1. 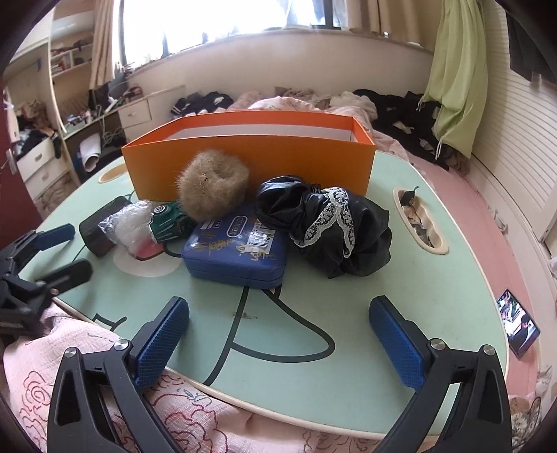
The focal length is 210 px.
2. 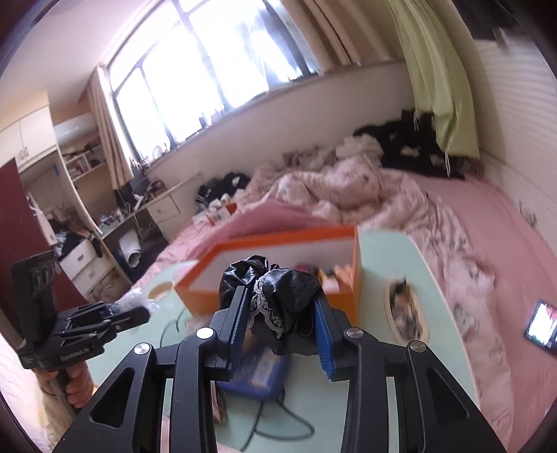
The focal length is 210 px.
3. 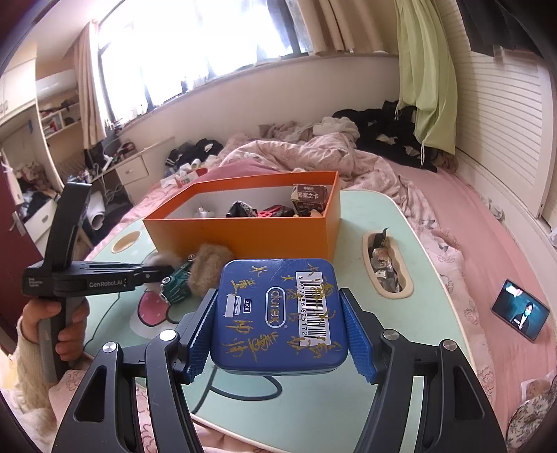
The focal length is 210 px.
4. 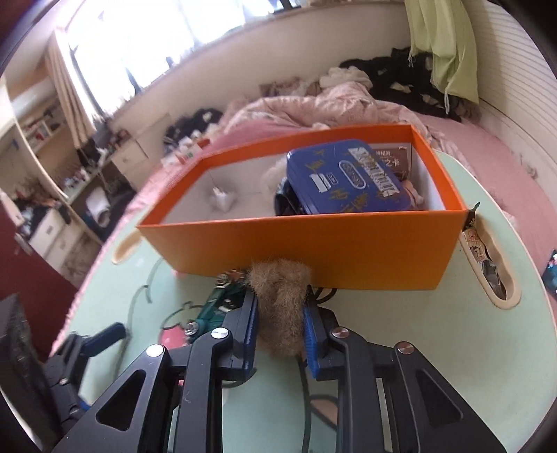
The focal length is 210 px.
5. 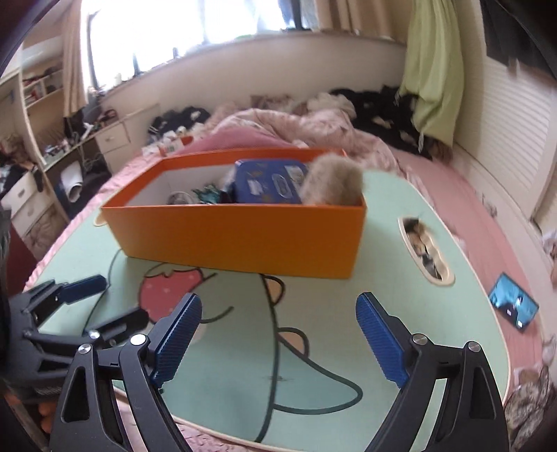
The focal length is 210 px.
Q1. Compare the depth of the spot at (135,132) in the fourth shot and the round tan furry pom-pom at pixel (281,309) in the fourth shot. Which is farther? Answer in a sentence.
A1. Comparing the round tan furry pom-pom at pixel (281,309) in the fourth shot and the spot at (135,132) in the fourth shot, the more distant object is the spot at (135,132) in the fourth shot.

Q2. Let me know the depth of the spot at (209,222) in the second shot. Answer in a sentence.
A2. From where the picture was taken, the spot at (209,222) in the second shot is about 1.342 metres away.

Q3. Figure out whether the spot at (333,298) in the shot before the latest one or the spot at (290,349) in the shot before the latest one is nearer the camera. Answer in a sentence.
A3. Between the spot at (333,298) in the shot before the latest one and the spot at (290,349) in the shot before the latest one, the nearer to the camera turns out to be the spot at (290,349) in the shot before the latest one.

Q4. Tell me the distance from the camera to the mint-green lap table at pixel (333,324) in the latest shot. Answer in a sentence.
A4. The mint-green lap table at pixel (333,324) in the latest shot has a depth from the camera of 0.137 metres.

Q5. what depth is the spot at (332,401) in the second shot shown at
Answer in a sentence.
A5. Seen from the camera, the spot at (332,401) in the second shot shown lies at a depth of 0.138 metres.

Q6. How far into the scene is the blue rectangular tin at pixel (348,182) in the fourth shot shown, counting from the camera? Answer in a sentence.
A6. By my estimate, the blue rectangular tin at pixel (348,182) in the fourth shot shown is 0.115 metres from the camera.

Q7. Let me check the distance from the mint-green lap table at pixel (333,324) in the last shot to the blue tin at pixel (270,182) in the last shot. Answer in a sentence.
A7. The 3D distance between the mint-green lap table at pixel (333,324) in the last shot and the blue tin at pixel (270,182) in the last shot comes to 0.119 metres.

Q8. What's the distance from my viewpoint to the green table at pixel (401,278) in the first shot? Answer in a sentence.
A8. Relative to the camera, the green table at pixel (401,278) in the first shot sits at a depth of 0.133 metres.

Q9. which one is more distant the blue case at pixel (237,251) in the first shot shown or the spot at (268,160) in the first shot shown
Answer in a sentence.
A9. Between the blue case at pixel (237,251) in the first shot shown and the spot at (268,160) in the first shot shown, the greater distance from the camera belongs to the spot at (268,160) in the first shot shown.

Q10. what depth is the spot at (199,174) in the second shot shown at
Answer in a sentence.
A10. The spot at (199,174) in the second shot shown appears at a camera distance of 1.654 metres.

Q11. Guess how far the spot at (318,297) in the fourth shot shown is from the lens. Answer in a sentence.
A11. The depth of the spot at (318,297) in the fourth shot shown is 0.141 metres.

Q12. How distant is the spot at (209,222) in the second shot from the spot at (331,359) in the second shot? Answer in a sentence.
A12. A straight line from the spot at (331,359) in the second shot to the spot at (209,222) in the second shot would be 1.364 metres long.

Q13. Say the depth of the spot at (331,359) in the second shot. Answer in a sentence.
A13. The spot at (331,359) in the second shot has a depth from the camera of 0.068 metres.

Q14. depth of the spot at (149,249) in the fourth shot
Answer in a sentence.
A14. The distance from the camera to the spot at (149,249) in the fourth shot comes out to 0.260 metres.

